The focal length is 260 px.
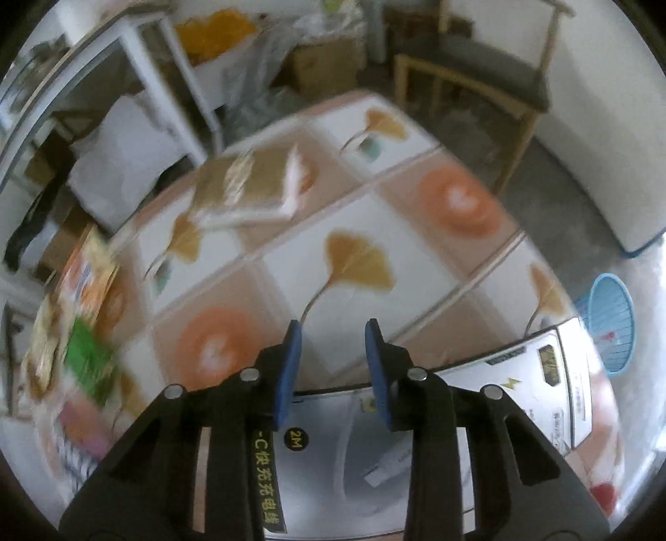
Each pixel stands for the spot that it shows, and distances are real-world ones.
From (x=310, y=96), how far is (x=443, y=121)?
0.607 meters

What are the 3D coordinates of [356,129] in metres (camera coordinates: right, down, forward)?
(0.019, -0.123, 0.208)

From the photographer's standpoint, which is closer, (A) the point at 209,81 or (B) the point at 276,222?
(B) the point at 276,222

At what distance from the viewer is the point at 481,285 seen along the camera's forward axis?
0.456 feet

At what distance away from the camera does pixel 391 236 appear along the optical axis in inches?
6.33

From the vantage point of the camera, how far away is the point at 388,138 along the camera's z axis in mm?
201

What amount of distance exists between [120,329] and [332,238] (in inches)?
7.67

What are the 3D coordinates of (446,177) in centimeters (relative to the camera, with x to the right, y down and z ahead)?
(8.8, -6.9, 17.9)

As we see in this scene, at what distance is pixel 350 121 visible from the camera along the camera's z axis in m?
0.214

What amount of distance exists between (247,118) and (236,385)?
0.918m

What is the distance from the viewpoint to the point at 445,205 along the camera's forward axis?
0.167 m

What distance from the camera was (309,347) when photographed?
0.453 feet

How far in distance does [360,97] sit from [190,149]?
521mm

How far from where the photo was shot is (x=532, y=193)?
706 millimetres

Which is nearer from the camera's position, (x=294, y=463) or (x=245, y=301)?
(x=294, y=463)

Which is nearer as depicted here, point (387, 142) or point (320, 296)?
point (320, 296)

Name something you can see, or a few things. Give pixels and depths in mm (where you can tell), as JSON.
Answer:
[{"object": "orange packet", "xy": [88, 274]}, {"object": "cable box", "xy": [517, 383]}, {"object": "green packet", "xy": [90, 358]}, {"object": "table", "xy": [374, 216], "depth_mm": 169}, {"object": "basket", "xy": [611, 324]}]

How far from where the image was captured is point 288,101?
773 mm
